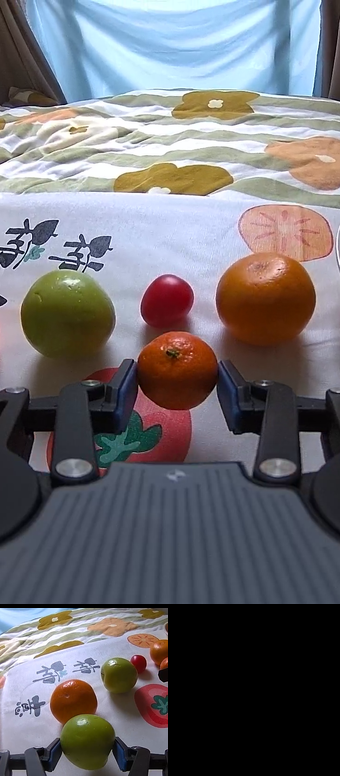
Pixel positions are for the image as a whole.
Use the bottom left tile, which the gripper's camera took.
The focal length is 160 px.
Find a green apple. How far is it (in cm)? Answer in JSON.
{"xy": [87, 742], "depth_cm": 12.2}
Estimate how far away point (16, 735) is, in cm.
21.5
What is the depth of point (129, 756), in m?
0.10
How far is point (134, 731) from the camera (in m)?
0.20
